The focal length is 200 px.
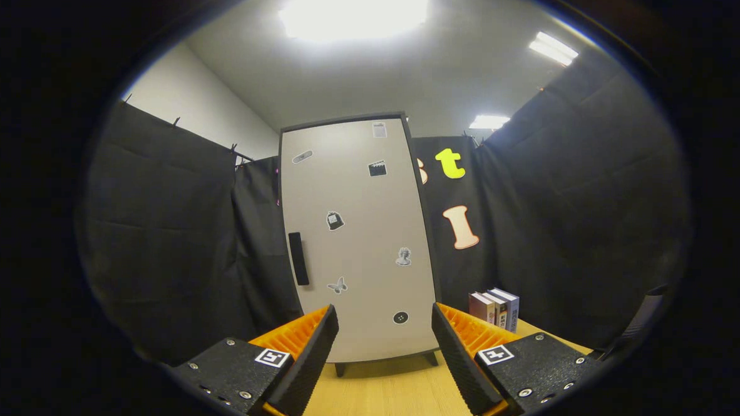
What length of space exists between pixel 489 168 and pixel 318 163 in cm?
140.6

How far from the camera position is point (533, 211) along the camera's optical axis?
948 millimetres

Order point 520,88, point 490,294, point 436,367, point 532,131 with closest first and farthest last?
1. point 436,367
2. point 490,294
3. point 532,131
4. point 520,88

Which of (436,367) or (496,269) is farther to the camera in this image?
(496,269)

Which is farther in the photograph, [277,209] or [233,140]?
[233,140]

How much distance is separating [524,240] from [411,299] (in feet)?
3.411

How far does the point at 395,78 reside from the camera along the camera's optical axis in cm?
193.3

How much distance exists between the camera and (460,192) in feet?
4.910

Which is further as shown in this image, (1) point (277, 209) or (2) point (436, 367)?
(1) point (277, 209)

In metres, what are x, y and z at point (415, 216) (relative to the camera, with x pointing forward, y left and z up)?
(0.508, -0.114, -0.025)

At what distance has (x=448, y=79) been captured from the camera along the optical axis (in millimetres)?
1866

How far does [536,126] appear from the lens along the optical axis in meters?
0.794

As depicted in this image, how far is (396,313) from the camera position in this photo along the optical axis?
46.1cm

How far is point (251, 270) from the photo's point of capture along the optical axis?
1.074 meters

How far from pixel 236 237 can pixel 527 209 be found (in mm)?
1883

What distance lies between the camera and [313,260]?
1.595 ft

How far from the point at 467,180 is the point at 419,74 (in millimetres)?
1581

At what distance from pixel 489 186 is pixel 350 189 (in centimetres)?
130.8

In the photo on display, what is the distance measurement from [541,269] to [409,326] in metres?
0.968

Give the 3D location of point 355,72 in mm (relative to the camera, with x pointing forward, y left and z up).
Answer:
(1808, 206, 1748)

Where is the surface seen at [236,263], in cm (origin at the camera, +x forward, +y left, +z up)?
(105.7, 85.7, -37.7)

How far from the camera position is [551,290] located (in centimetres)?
70.2

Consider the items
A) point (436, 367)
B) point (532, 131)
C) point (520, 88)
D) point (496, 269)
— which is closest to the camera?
point (436, 367)
